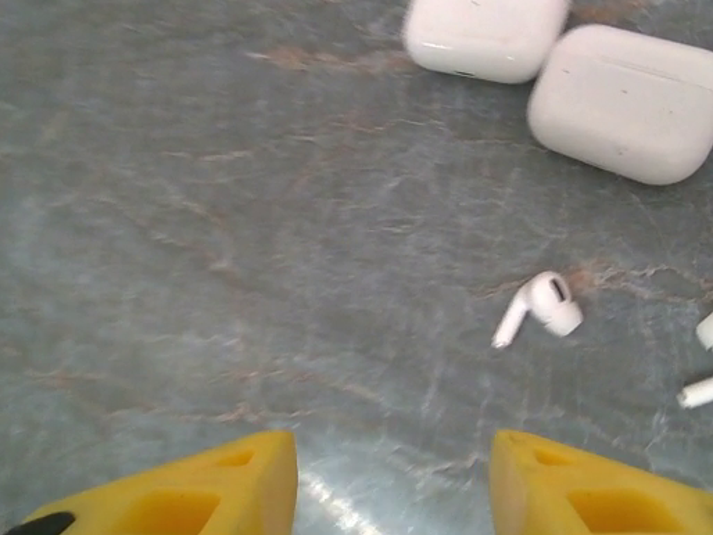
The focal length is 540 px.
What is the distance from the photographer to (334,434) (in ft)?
0.733

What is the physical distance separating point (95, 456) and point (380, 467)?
0.524ft

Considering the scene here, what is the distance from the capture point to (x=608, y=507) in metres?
0.070

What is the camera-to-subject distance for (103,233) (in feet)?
0.977

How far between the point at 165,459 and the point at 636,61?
256 millimetres

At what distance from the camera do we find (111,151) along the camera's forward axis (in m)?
0.301

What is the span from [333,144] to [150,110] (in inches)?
4.60

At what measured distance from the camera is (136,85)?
0.298 meters

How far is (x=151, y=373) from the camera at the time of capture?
272 mm

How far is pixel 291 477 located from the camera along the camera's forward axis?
92 mm

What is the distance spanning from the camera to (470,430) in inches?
7.80

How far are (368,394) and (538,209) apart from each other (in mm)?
98

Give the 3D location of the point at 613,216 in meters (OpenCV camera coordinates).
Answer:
(0.089, -0.018, 0.182)

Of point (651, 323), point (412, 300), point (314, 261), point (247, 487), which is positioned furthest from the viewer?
point (314, 261)

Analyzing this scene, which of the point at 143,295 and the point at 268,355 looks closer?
the point at 268,355

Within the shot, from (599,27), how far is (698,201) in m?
0.067

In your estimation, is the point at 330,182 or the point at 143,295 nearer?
the point at 330,182

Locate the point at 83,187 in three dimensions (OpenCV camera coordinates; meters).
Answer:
(-0.151, -0.045, 0.309)

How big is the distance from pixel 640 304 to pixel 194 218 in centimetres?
20.0

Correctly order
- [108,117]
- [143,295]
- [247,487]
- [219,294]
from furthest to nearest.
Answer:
1. [108,117]
2. [143,295]
3. [219,294]
4. [247,487]

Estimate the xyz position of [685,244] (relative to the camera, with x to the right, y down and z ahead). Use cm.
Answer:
(10.8, -0.7, 17.1)

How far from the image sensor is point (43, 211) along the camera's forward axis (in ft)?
1.060
